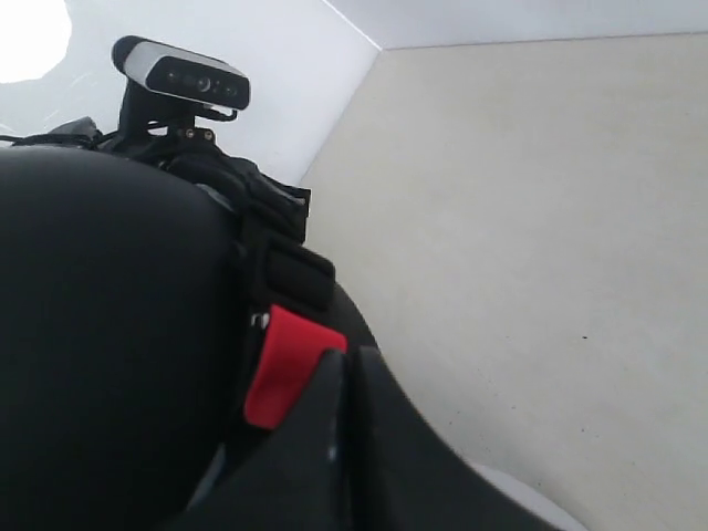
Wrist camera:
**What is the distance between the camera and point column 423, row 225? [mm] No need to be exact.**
610

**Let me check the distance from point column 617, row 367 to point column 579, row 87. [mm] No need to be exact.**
275

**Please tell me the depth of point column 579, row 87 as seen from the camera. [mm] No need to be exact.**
511

